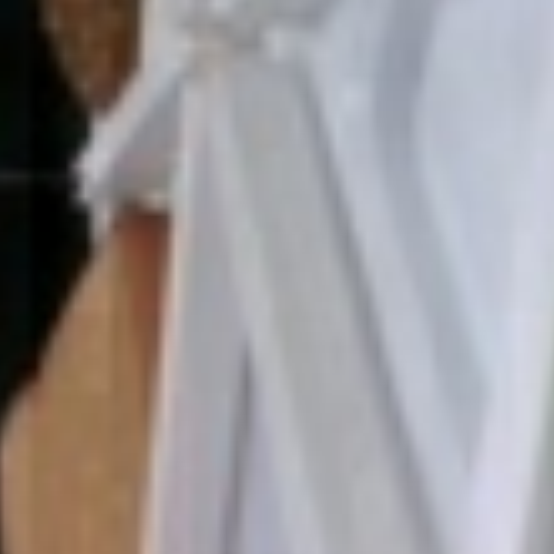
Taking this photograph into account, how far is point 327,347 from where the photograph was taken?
0.15 m

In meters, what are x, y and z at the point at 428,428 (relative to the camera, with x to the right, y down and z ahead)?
(0.015, 0.015, 0.148)

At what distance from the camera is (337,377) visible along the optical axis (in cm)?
15.3

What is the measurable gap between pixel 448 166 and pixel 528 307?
1.53 inches

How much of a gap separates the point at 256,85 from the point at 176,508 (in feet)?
0.21

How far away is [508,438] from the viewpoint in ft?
0.41

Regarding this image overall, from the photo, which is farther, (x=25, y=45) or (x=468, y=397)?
(x=25, y=45)

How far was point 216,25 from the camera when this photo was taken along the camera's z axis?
19.0 cm

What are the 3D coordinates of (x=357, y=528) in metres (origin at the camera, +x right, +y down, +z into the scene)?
(0.008, 0.024, 0.141)

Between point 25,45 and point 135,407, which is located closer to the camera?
point 135,407

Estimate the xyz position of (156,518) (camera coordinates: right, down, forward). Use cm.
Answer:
(-1.7, 3.3, 20.9)

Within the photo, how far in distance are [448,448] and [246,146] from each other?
4.5 centimetres

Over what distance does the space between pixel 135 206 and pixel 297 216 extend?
0.338 ft

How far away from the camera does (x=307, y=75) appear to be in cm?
18.0

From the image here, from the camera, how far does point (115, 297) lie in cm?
26.3

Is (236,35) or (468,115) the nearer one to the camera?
(468,115)

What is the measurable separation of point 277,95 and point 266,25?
0.01 metres

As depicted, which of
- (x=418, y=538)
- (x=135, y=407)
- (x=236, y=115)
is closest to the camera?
(x=418, y=538)

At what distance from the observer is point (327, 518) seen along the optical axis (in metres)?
0.14

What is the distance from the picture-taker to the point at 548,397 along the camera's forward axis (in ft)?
0.39

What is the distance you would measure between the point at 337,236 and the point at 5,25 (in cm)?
50.7

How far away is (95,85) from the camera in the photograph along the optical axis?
0.30 meters

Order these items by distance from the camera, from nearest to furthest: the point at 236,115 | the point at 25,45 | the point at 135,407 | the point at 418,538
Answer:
the point at 418,538, the point at 236,115, the point at 135,407, the point at 25,45
